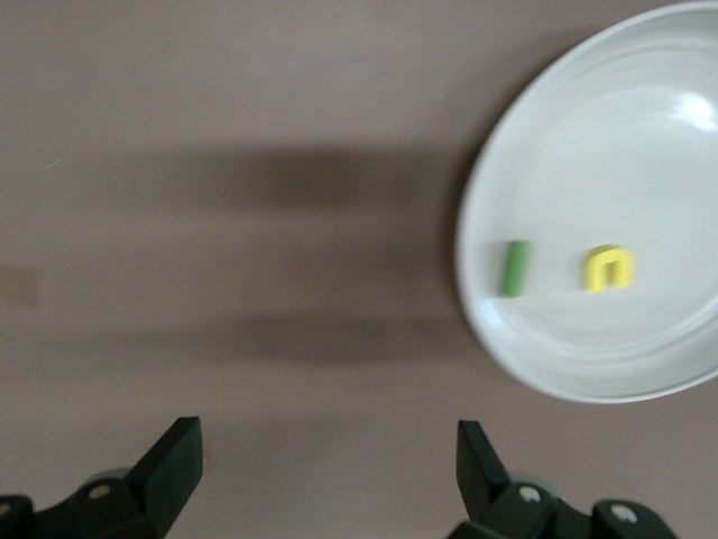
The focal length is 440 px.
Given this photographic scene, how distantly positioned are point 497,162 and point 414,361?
0.122m

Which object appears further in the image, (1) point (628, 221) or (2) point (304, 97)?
(1) point (628, 221)

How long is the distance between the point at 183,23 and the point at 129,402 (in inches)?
8.38

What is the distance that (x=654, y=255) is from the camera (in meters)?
0.238

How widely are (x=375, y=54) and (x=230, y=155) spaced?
0.280 feet

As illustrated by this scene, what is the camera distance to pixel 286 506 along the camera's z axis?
0.968 feet

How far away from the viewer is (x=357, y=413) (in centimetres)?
27.1

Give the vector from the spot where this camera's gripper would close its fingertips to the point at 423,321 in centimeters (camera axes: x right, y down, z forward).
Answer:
(4.6, -3.1, 8.7)

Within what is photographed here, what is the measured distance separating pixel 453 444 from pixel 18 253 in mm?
277

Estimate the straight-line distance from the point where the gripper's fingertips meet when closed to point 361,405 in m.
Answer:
0.109

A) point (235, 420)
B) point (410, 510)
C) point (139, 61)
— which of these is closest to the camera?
point (139, 61)

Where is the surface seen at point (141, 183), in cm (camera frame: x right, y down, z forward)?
(-11.2, -4.5, 21.9)

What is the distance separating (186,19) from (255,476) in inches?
10.46

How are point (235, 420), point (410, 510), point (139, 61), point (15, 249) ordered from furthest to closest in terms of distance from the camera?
point (410, 510) > point (235, 420) > point (15, 249) > point (139, 61)

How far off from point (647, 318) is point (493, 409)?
10.5 centimetres

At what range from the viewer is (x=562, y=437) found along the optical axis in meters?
0.283

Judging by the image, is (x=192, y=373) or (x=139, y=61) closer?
(x=139, y=61)

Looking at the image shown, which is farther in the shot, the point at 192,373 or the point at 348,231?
the point at 192,373

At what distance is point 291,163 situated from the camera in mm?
219

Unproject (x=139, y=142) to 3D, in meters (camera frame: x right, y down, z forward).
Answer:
(-0.110, -0.064, 0.212)

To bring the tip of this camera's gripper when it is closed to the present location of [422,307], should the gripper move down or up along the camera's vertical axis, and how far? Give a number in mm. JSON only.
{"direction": "up", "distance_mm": 39}

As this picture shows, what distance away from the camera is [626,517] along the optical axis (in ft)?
0.307

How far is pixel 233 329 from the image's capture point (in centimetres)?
24.8

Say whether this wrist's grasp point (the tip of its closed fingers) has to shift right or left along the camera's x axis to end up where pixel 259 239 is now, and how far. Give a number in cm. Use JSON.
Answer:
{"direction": "left", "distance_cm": 4.4}

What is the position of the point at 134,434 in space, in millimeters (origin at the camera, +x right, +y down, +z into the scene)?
(-143, 102, 270)

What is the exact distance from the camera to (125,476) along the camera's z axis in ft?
0.374

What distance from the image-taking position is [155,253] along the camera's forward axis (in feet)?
0.760
